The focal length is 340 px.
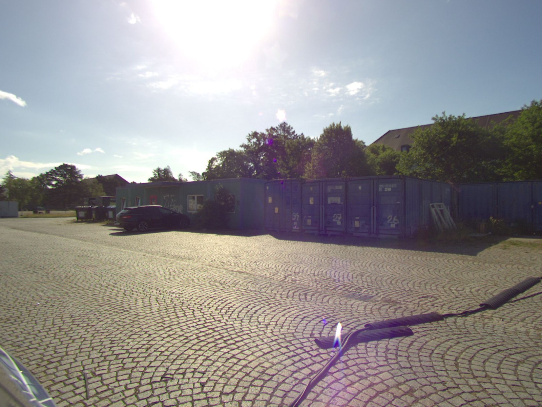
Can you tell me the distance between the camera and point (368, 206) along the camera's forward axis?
552 inches

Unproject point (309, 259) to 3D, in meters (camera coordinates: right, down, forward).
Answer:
(1.16, 1.62, 10.09)

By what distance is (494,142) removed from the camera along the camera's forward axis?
2699 cm

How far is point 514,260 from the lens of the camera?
884cm

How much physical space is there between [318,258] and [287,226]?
22.2 ft

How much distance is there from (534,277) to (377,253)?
14.5ft

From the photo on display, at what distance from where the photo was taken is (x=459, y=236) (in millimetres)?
13241

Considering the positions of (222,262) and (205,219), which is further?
(205,219)

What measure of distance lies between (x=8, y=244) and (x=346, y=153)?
3676cm

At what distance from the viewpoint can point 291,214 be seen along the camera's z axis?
55.0ft

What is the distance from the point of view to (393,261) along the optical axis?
9294 millimetres

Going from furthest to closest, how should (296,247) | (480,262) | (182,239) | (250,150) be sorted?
1. (250,150)
2. (182,239)
3. (296,247)
4. (480,262)

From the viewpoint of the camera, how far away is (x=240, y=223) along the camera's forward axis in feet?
65.4

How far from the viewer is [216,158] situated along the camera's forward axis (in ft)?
170

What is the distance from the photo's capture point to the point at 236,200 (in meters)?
20.1

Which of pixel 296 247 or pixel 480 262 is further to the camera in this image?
pixel 296 247

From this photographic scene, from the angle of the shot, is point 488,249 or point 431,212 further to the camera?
point 431,212

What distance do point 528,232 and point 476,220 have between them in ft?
7.64

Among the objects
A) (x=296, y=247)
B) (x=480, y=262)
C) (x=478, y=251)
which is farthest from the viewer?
(x=296, y=247)

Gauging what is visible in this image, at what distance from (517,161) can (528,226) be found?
1359 cm

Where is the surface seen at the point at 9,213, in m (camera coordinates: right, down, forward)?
(-40.63, 1.51, 54.61)

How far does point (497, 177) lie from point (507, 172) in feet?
14.7

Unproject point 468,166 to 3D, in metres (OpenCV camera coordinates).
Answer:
(16.68, -3.07, 27.76)
